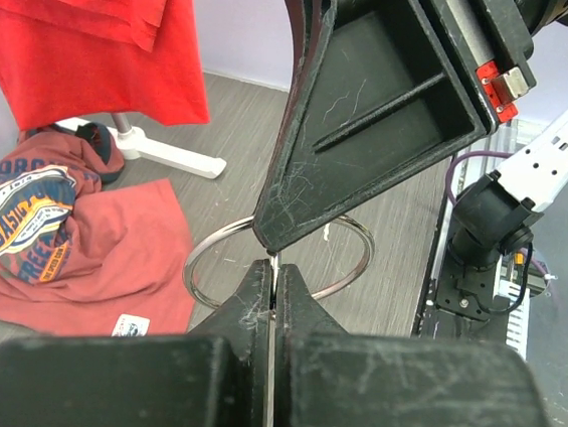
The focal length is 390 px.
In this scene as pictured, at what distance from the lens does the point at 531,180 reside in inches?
16.74

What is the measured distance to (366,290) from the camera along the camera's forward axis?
1.769ft

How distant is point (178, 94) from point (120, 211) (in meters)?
0.187

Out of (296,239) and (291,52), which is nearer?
(296,239)

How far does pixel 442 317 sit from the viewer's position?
20.25 inches

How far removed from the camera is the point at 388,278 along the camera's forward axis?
0.549 metres

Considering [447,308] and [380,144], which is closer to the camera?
[380,144]

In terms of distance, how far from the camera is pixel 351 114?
0.132 metres

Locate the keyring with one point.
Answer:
(350, 278)

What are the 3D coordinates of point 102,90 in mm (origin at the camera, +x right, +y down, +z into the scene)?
(-262, -177, 565)

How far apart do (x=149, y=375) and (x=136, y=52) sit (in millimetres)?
542

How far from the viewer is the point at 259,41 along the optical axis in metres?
0.789

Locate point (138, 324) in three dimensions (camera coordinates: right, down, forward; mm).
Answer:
(-189, 144, 502)

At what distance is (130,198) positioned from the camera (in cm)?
58.6

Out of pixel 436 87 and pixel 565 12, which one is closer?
pixel 436 87

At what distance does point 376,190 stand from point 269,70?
74.9 centimetres

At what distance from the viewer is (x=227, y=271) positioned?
558mm

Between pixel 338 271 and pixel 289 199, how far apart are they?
17.40 inches
